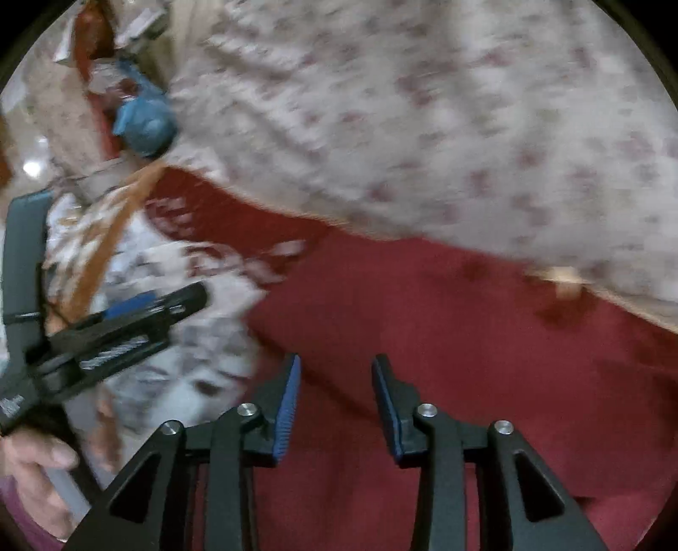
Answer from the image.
Question: Which is nearest the camera out of point (x=490, y=170) and the red garment at (x=424, y=339)?
A: point (x=490, y=170) B: the red garment at (x=424, y=339)
Answer: B

Question: Range to point (x=359, y=147)?
A: 26 cm B: 55 cm C: 119 cm
Answer: A

Question: Who is nearer to the camera, point (x=382, y=389) or point (x=543, y=185)?
A: point (x=543, y=185) B: point (x=382, y=389)
Answer: B

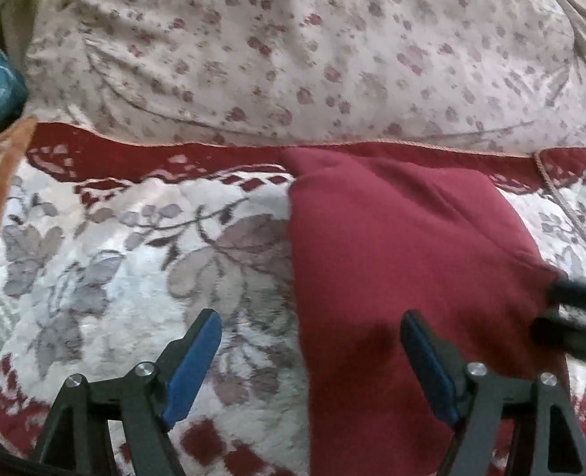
Question: Which is nearest the camera out of the floral blanket at (x=105, y=261) and the flowered pillow at (x=315, y=43)?
A: the floral blanket B: the flowered pillow
Answer: A

Question: Range to the red garment at (x=385, y=261)?
A: 4 cm B: 7 cm C: 2 cm D: 14 cm
Answer: D

Question: Who is nearer to the camera, point (x=194, y=284) or point (x=422, y=108)?
A: point (x=194, y=284) B: point (x=422, y=108)
Answer: A

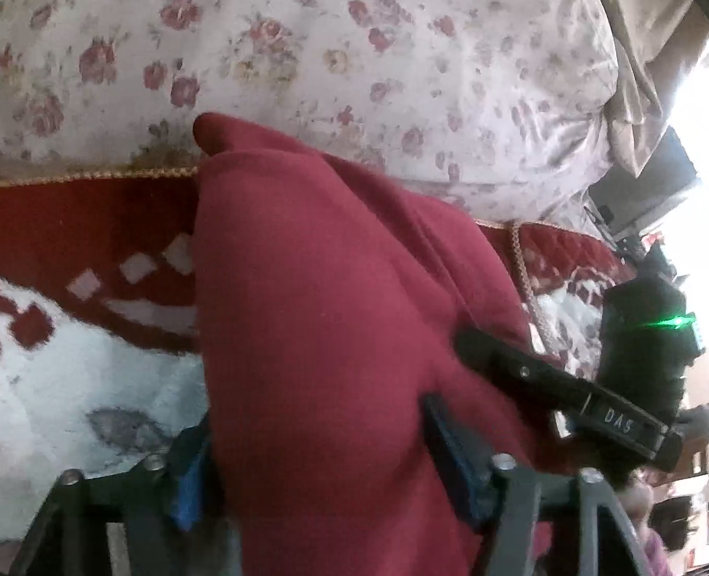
Question: Which is nearest the camera out of the red cloth at (x=312, y=328) and the flowered sheet at (x=281, y=42)?
A: the flowered sheet B: the red cloth
Answer: B

Question: Range to point (x=178, y=195)?
A: 18 cm B: 29 cm C: 11 cm D: 48 cm
Answer: A

Question: Who is nearer to the camera, point (x=393, y=278) or point (x=208, y=285)?
A: point (x=208, y=285) B: point (x=393, y=278)
Answer: A

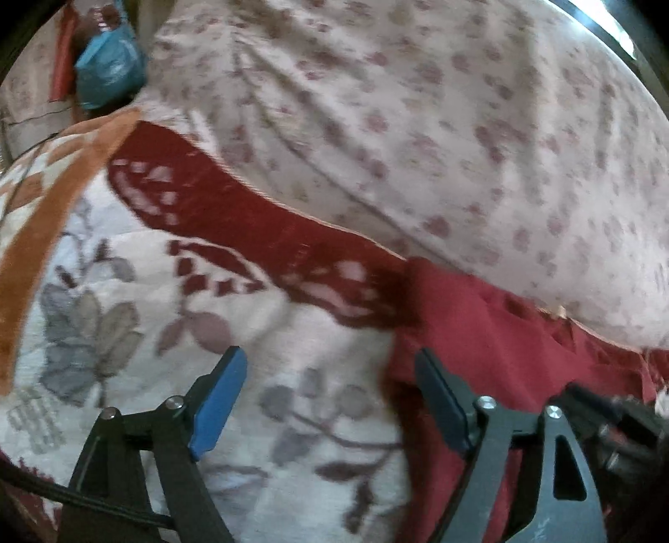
Question: Which is nearest the camera out of the plain red garment at (x=481, y=326) and the flowered blanket at (x=160, y=376)?
A: the flowered blanket B: the plain red garment
Answer: A

Question: Range to point (x=169, y=201)?
A: 23 cm B: 108 cm C: 11 cm D: 50 cm
Answer: A

Question: Who is nearer to the camera, point (x=436, y=186) or point (x=286, y=427)?
A: point (x=436, y=186) B: point (x=286, y=427)
Answer: B

